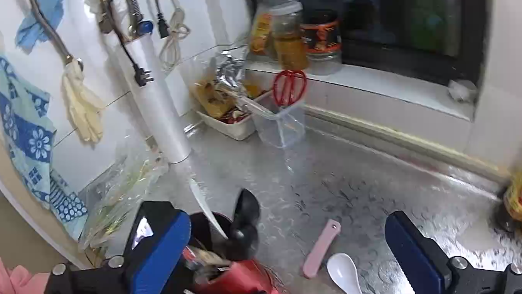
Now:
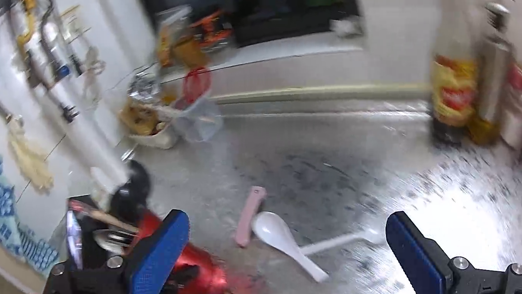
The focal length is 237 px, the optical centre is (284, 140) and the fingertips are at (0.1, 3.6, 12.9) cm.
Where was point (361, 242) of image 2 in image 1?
out of view
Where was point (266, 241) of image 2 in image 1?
[334, 280]
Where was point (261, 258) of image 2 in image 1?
out of view
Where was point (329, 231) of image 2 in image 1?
[391, 284]
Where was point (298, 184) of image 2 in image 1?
[374, 230]
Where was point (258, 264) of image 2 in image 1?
out of view
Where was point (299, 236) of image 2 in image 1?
[364, 282]
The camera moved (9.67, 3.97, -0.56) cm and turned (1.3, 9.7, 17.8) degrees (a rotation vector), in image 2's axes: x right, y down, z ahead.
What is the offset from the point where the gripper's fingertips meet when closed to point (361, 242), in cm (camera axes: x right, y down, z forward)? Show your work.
In image 1: out of view, so can't triangulate
Estimated depth: about 25.1 cm
Right of the camera: about 9.0 cm
Down from the camera: about 12.1 cm
Offset = (right, down, depth) - fingertips = (9.0, 12.1, 25.1) - (0.1, 3.6, 12.9) = (8.9, 8.5, 12.2) cm
Would the fingertips close on that exact spot? no
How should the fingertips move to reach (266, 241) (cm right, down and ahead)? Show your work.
In image 1: (334, 280)
Lens distortion: too large to triangulate
Estimated depth: about 27.4 cm
Right of the camera: about -2.3 cm
Down from the camera: about 12.5 cm
Offset = (right, down, depth) - fingertips = (-2.3, 12.5, 27.4) - (0.1, 3.6, 12.9) = (-2.4, 8.9, 14.5) cm
Would the fingertips close on that exact spot? no
